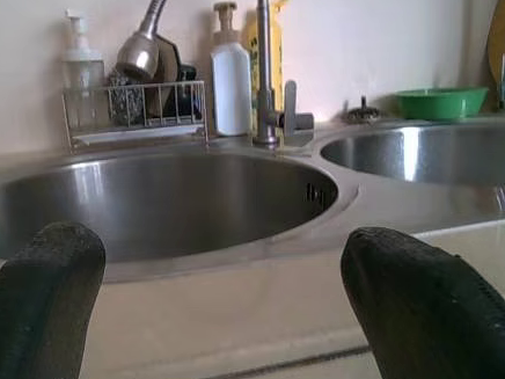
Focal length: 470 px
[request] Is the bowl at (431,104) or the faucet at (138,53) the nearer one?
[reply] The faucet is closer to the camera.
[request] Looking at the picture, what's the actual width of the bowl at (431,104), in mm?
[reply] Best guess: 45 mm.
